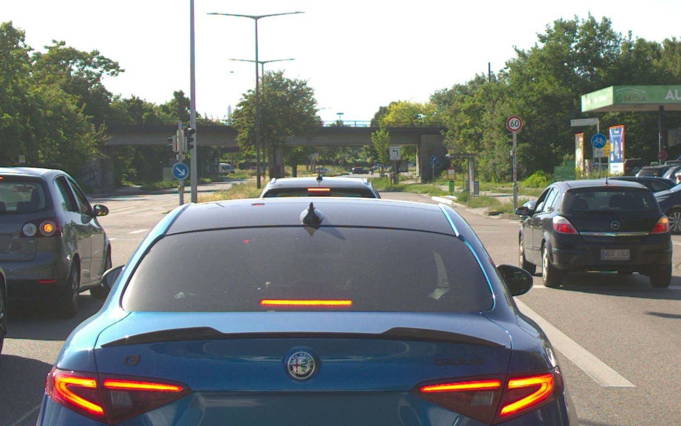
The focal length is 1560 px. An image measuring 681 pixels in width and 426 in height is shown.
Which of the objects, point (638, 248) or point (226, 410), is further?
point (638, 248)

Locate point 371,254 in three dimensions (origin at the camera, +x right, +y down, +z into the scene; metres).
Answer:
(0.10, 0.14, 5.16)

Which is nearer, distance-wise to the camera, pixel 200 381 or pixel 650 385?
pixel 200 381

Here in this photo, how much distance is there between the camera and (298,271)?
468 centimetres

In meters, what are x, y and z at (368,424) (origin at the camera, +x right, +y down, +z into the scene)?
(0.09, 0.63, 4.64)

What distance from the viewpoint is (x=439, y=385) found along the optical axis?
458cm

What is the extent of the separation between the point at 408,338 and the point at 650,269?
15.9m

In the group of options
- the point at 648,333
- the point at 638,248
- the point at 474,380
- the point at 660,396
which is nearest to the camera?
the point at 474,380

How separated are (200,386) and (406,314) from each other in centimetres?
64

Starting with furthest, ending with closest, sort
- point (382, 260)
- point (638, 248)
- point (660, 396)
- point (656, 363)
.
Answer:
point (638, 248) > point (656, 363) > point (660, 396) > point (382, 260)

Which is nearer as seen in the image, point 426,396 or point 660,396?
point 426,396

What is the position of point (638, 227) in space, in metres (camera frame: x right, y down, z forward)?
(3.87, 0.19, 20.17)

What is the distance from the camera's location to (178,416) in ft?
15.1

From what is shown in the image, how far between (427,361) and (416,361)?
0.04 m

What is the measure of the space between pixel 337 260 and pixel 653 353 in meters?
8.88

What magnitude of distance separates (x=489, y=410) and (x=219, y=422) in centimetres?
81

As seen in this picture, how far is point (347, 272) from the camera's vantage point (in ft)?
15.5

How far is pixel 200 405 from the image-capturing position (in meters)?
4.60

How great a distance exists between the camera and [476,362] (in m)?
4.60

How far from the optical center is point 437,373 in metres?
4.60

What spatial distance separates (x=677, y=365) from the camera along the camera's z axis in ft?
41.8

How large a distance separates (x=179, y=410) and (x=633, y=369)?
8.36 meters

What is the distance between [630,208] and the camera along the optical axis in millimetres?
20298
